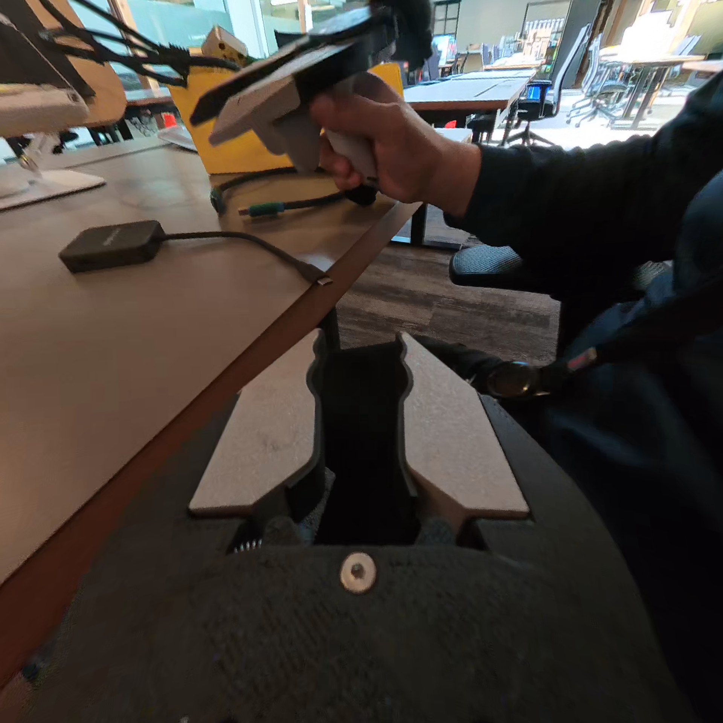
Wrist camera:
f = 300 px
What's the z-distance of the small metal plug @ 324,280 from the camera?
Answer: 19.6 cm.
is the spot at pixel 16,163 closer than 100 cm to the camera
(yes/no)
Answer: Yes.
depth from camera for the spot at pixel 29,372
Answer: 15.2 cm.
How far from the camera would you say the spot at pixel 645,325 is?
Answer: 16.1 cm.
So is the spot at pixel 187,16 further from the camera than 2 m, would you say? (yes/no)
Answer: Yes.
